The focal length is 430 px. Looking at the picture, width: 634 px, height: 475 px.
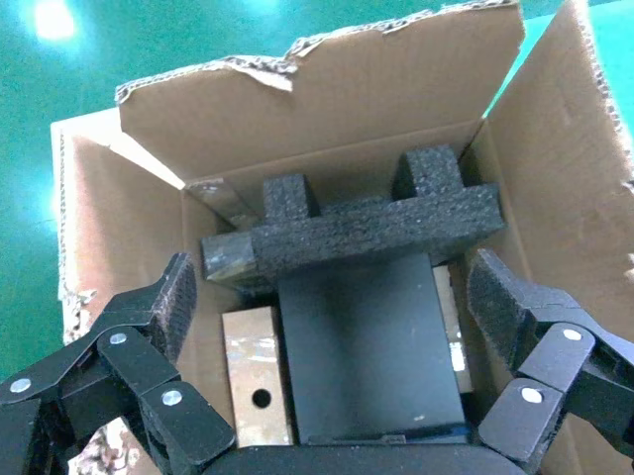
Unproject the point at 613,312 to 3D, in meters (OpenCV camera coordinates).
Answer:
(0.162, 0.041, 0.239)

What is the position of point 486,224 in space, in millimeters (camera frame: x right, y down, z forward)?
(140, -11, 359)

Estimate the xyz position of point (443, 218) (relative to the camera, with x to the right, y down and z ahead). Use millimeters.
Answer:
(107, -16, 371)

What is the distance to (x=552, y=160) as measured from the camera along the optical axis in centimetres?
27.6

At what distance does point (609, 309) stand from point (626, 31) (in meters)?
0.340

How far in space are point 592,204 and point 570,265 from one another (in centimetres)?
4.7

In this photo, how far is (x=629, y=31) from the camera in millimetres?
432

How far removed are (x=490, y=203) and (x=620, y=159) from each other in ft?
0.465

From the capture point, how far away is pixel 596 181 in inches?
9.37

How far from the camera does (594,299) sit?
253 millimetres

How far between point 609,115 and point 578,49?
0.141 feet

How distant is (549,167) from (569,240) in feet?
0.161

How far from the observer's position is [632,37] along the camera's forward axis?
0.431m

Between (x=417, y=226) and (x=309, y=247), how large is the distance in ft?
0.317

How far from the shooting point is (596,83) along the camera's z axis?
0.227 meters

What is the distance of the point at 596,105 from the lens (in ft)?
0.753

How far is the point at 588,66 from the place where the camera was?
232 mm

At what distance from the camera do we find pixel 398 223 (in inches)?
15.02
